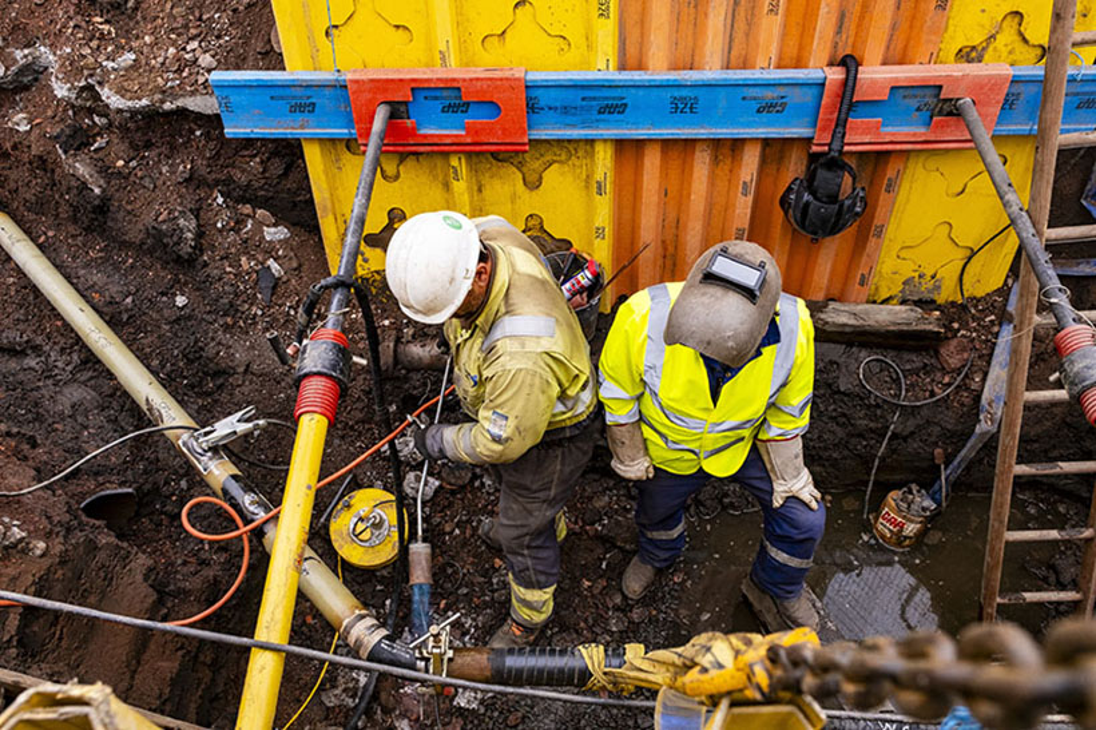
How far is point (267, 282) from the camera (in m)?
4.387
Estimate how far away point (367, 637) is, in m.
3.004
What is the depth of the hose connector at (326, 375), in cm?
245.1
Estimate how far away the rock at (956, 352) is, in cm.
427.3
